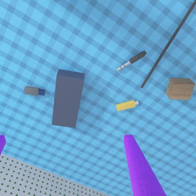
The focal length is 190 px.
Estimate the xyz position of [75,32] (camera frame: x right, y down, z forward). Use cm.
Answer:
(-3.9, -11.4, 32.6)

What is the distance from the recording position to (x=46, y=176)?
2.654ft

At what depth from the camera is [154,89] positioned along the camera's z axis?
391 millimetres

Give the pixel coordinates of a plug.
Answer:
(132,60)

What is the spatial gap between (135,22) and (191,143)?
0.332 metres

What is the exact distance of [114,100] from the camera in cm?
40.2

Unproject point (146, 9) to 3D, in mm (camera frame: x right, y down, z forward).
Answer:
(79, -145, 311)

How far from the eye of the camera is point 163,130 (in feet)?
1.479

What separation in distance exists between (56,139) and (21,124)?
9.0 centimetres

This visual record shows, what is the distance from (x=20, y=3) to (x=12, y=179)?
2.155 feet

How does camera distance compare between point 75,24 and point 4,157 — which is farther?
point 4,157

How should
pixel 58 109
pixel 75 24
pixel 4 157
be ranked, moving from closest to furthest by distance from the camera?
pixel 75 24 → pixel 58 109 → pixel 4 157

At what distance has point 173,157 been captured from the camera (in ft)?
1.640

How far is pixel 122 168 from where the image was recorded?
1.702 feet

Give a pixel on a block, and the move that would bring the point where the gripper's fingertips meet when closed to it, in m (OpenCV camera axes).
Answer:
[67,98], offset (-0.036, -0.027, 0.235)

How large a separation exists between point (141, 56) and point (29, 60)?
20.8 cm

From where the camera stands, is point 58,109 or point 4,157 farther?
point 4,157

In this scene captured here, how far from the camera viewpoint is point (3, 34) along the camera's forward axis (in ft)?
1.057

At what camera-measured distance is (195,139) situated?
0.468 metres
